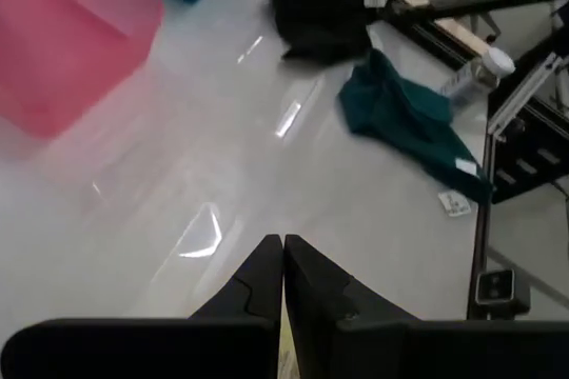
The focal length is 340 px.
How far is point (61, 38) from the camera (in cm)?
36.7
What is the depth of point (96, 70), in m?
0.323
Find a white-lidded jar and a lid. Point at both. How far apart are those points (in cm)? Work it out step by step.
White-lidded jar: at (474, 82), depth ≈ 52.2 cm
Lid: at (497, 62), depth ≈ 50.7 cm
Gap across the image ≈ 3.6 cm
Depth gap = 52.2 - 50.7 = 1.5 cm
Straight-line distance = √(gap across the image² + depth gap²) = √(3.6² + 1.5²) = 3.9 cm
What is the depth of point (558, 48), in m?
0.583
